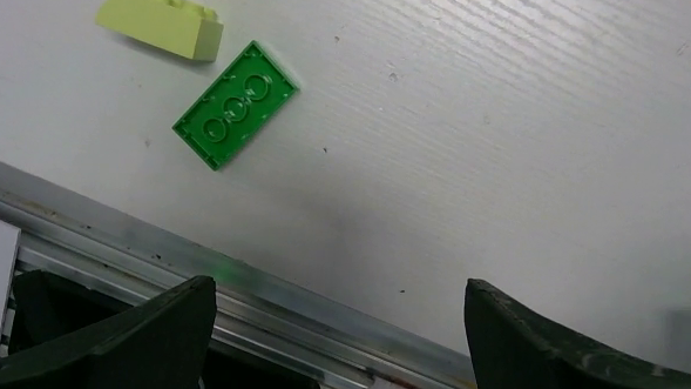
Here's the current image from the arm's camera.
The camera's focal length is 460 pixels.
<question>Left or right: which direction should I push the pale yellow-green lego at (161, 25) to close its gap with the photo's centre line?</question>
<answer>Right.</answer>
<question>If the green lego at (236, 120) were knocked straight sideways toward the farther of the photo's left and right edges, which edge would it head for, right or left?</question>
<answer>Right.</answer>
